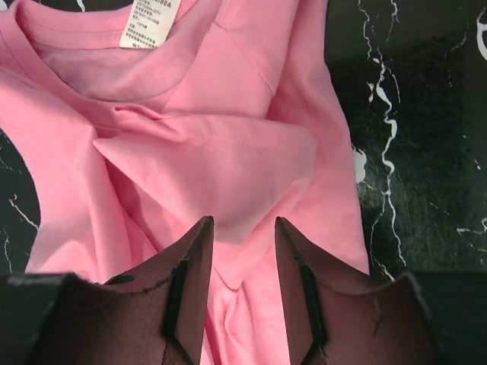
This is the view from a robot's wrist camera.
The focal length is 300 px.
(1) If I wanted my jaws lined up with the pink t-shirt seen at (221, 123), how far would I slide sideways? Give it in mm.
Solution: Roughly 12 millimetres left for the pink t-shirt seen at (221, 123).
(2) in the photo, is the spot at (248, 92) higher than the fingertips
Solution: Yes.
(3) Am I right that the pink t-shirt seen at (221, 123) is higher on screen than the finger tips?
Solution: Yes.
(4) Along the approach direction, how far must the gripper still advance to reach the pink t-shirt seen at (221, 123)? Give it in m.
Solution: Still 0.053 metres.
